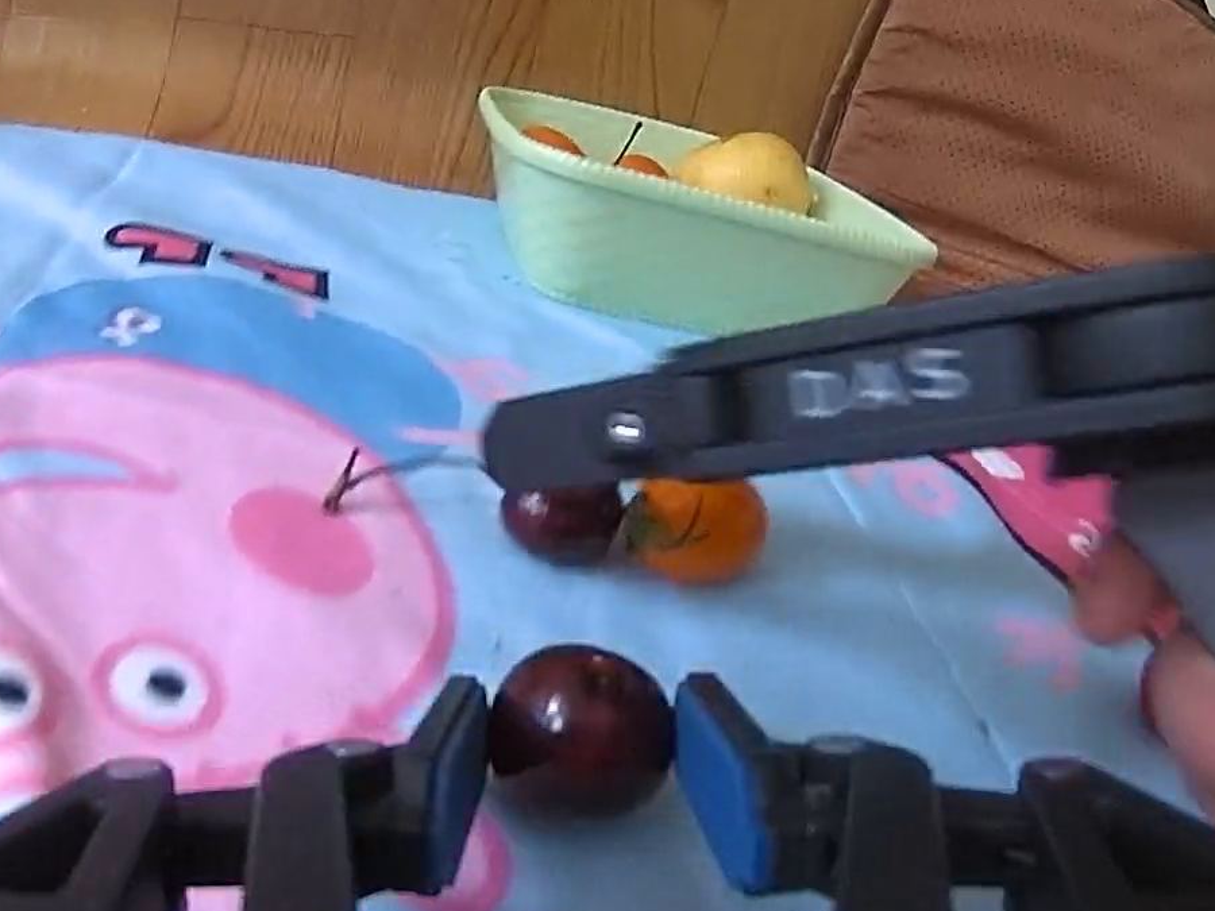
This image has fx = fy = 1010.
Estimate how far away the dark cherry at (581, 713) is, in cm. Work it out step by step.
True size ≈ 2.7 cm
Opposite edges: (581, 645), (581, 817)
Size in the image = 817 - 645 = 172 px
Depth = focal length · true size / size in the image = 1010 · 2.7 / 172 = 15.9 cm
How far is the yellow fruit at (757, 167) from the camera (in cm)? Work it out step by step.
True size ≈ 5.4 cm
Opposite edges: (693, 151), (809, 180)
Size in the image = √((809 - 693)² + (180 - 151)²) = 120 px
Depth = focal length · true size / size in the image = 1010 · 5.4 / 120 = 45.5 cm
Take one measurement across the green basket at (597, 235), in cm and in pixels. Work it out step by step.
True size ≈ 15.4 cm
Opposite edges: (495, 183), (901, 284)
Size in the image = √((901 - 495)² + (284 - 183)²) = 418 px
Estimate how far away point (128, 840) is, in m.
0.078
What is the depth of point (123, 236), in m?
0.301
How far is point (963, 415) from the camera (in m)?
0.115
